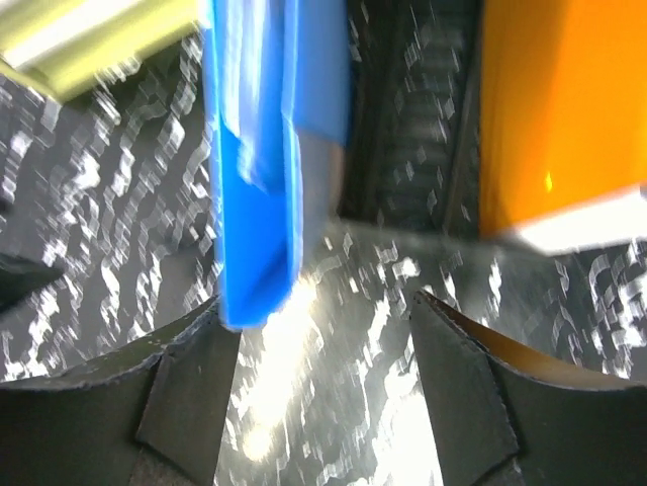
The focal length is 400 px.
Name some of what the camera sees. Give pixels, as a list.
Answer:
- blue folder (258,203)

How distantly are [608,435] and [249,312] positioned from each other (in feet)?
0.302

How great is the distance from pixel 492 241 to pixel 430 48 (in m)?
0.205

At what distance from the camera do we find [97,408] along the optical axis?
0.189ft

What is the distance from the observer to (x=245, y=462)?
39.7cm

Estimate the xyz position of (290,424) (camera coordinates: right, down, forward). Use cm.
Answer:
(-3.6, 17.5, 39.0)

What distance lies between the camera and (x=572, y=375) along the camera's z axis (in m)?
0.071

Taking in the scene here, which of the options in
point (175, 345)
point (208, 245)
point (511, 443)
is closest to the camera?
point (511, 443)

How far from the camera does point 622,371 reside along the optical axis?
323 millimetres

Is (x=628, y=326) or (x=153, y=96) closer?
(x=628, y=326)

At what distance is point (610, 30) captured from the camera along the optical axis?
0.626 feet

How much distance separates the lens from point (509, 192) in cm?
29.8

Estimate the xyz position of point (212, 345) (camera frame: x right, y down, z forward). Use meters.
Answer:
(-0.033, 0.028, 0.112)

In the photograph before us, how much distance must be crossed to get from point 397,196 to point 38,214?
458mm

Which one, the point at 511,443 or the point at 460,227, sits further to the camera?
the point at 460,227

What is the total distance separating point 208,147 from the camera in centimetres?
45.1

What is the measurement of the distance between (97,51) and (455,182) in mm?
447

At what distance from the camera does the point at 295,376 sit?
39.4 centimetres
